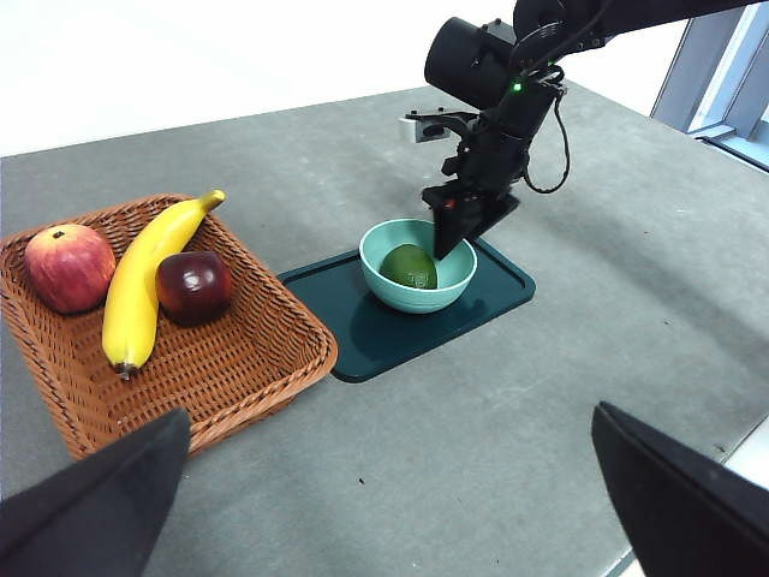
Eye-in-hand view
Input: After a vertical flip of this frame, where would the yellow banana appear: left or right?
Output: Left
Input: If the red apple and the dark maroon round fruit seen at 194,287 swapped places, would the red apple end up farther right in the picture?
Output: Yes
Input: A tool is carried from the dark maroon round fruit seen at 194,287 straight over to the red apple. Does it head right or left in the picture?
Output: Left
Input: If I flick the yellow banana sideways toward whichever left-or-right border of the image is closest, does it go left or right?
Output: Left
